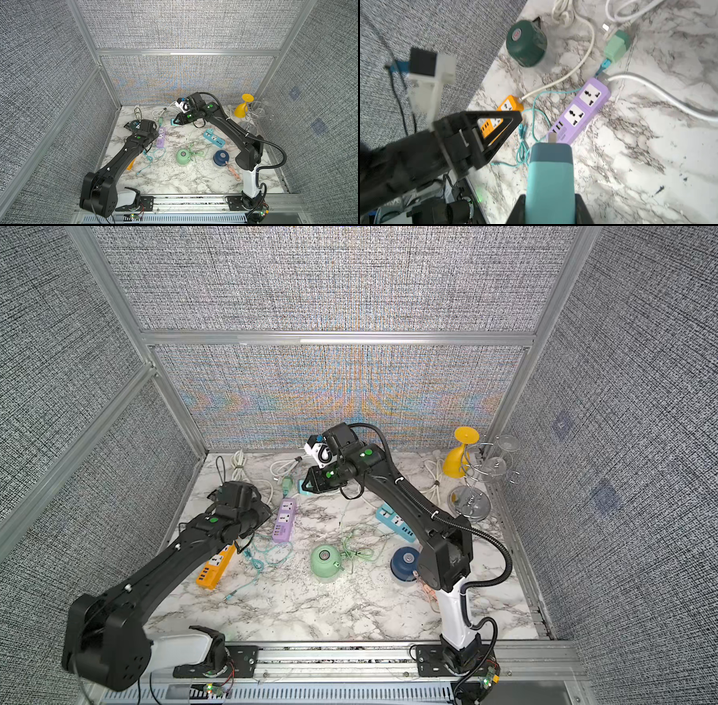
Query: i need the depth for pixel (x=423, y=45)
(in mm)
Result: approximately 483 millimeters
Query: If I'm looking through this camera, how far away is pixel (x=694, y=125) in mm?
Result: approximately 230 millimeters
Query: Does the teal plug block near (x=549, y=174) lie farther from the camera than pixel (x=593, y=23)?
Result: no
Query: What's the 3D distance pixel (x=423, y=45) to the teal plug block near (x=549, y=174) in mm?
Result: approximately 569 millimeters
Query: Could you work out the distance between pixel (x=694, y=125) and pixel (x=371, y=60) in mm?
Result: approximately 730 millimeters
